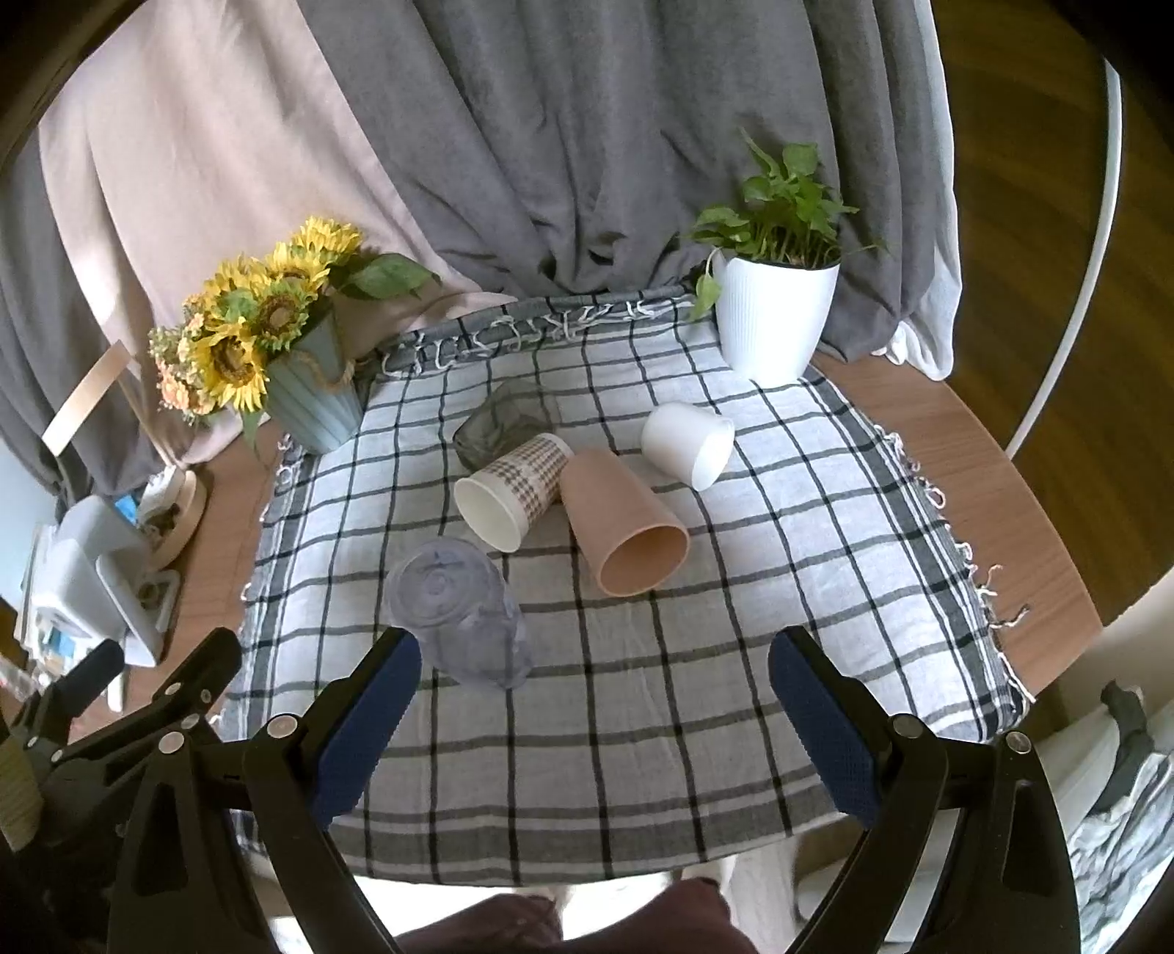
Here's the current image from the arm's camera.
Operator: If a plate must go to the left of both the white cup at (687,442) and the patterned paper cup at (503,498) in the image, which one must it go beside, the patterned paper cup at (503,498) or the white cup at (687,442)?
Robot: The patterned paper cup
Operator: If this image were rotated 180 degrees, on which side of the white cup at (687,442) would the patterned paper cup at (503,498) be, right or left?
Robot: Right
